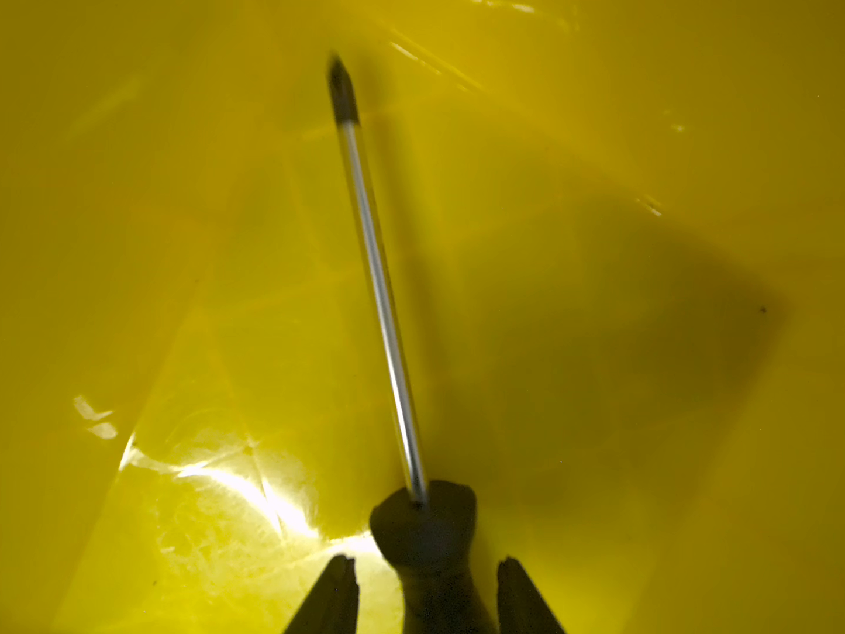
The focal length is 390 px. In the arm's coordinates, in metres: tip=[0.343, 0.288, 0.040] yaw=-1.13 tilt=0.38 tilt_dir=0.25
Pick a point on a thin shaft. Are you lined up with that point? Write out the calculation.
Thin shaft: at (340, 79)
Going straight down, the gripper lands at: (439, 575)
Gap right in the picture ≈ -0.023 m
Gap up in the picture ≈ 0.109 m
Picture right, in the arm's axes = (cos(yaw), sin(yaw)) = (cos(-1.13), sin(-1.13)) = (0.427, -0.904)
Picture up, in the arm's axes = (-sin(yaw), cos(yaw)) = (0.904, 0.427)
Move = gap right × picture right + gap up × picture up = -0.023 × (0.427, -0.904) + 0.109 × (0.904, 0.427) = (0.089, 0.067) m
Target = tip + move = (0.343, 0.288) + (0.089, 0.067) = (0.432, 0.355) m
Distance to move = √(0.089² + 0.067²) = 0.111 m
Lined up (within 0.02 m)? 0.111 ≥ 0.02, so no
